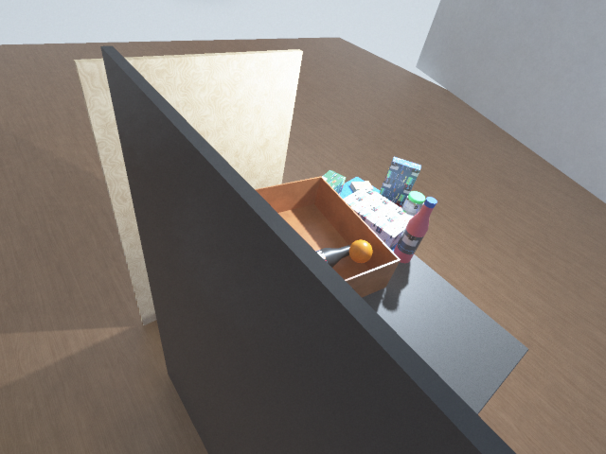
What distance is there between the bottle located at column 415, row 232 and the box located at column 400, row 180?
Roughly 28.2 centimeters.
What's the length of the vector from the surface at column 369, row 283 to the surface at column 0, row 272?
Approximately 186.1 centimeters.
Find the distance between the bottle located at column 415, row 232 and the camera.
Around 99.6 centimeters.
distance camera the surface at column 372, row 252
Its depth is about 100.1 centimeters.
